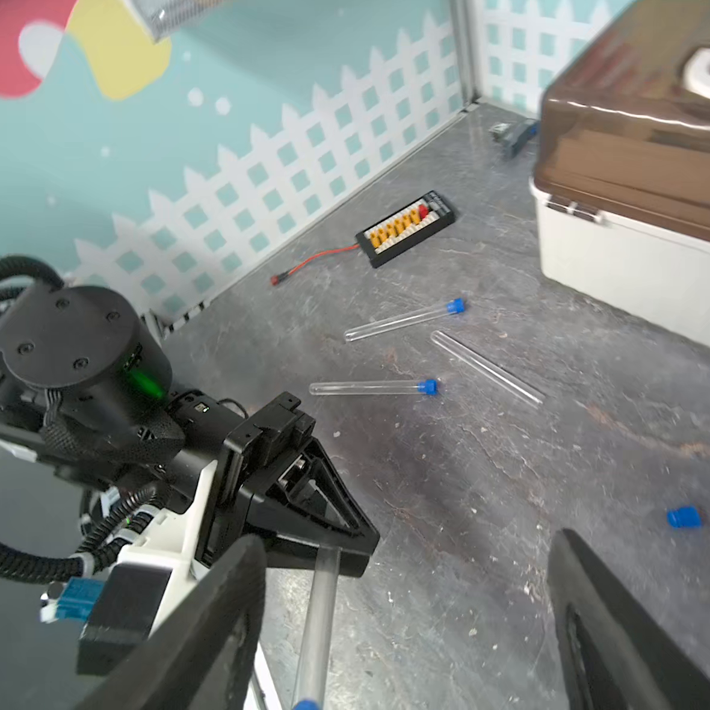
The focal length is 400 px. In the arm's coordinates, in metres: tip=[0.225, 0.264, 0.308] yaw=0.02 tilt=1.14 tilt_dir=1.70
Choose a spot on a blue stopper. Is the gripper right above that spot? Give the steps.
Blue stopper: pixel (682, 518)
Where the gripper would land: (492, 648)
Error right in the picture ≈ 0.165 m
Error up in the picture ≈ 0.080 m
Picture right, in the arm's axes = (cos(yaw), sin(yaw)) = (cos(0.02), sin(0.02)) = (1.000, 0.020)
Picture up, in the arm's axes = (-sin(yaw), cos(yaw)) = (-0.020, 1.000)
Move = error right × picture right + error up × picture up = 0.165 × (1.000, 0.020) + 0.080 × (-0.020, 1.000) = (0.163, 0.083) m
Target = tip + move = (0.225, 0.264) + (0.163, 0.083) = (0.388, 0.347) m
Distance to move = √(0.163² + 0.083²) = 0.183 m
Lined up (within 0.02 m)? 0.183 ≥ 0.02, so no
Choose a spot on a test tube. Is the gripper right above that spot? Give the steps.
Test tube: pixel (453, 307)
Where the gripper would land: (492, 648)
Error right in the picture ≈ -0.004 m
Error up in the picture ≈ 0.330 m
Picture right, in the arm's axes = (cos(yaw), sin(yaw)) = (cos(0.02), sin(0.02)) = (1.000, 0.020)
Picture up, in the arm's axes = (-sin(yaw), cos(yaw)) = (-0.020, 1.000)
Move = error right × picture right + error up × picture up = -0.004 × (1.000, 0.020) + 0.330 × (-0.020, 1.000) = (-0.011, 0.330) m
Target = tip + move = (0.225, 0.264) + (-0.011, 0.330) = (0.214, 0.594) m
Distance to move = √((-0.011)² + 0.330²) = 0.330 m
Lined up (within 0.02 m)? 0.330 ≥ 0.02, so no
